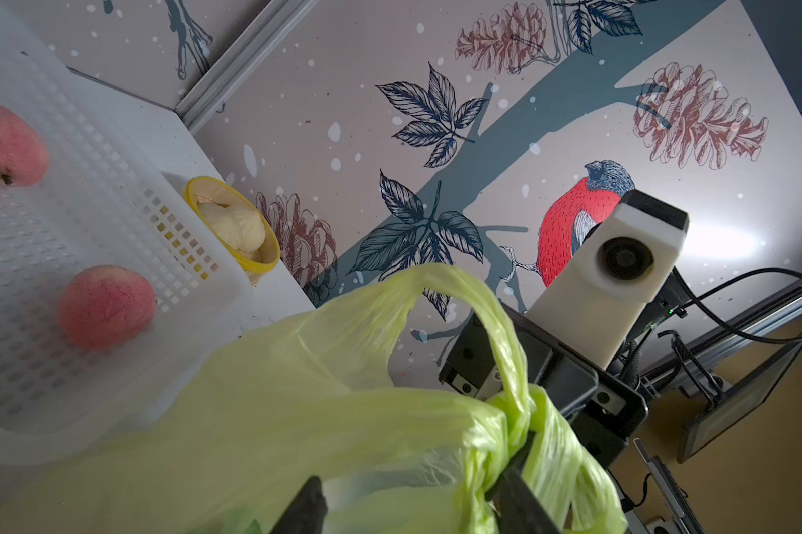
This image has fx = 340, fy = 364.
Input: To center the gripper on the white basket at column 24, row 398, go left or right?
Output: left
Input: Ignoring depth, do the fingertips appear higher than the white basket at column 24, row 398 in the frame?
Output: no
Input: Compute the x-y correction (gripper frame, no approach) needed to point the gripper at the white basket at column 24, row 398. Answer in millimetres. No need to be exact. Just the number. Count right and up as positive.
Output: [-283, -90]
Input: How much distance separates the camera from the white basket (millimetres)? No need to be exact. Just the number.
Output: 251
